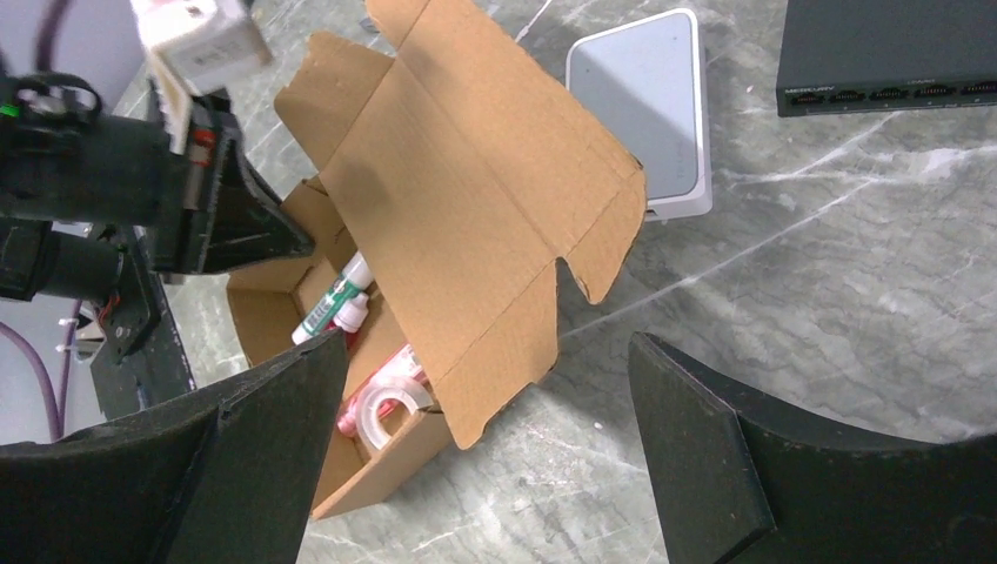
Prompt: Does reaching the tape roll located at (400, 388) mean moving the hand left or right? Reply in plain English.
Response: Pretty sure it's left.

Prompt: Distance of the tape roll located at (400, 388) from the lens? Reply in plain English.
Response: It's 11 in away.

Prompt: What is the separation between the fingertips and the brown corrugated paper box located at (479, 182)? Reply in plain English.
Response: The brown corrugated paper box located at (479, 182) is 4 in away.

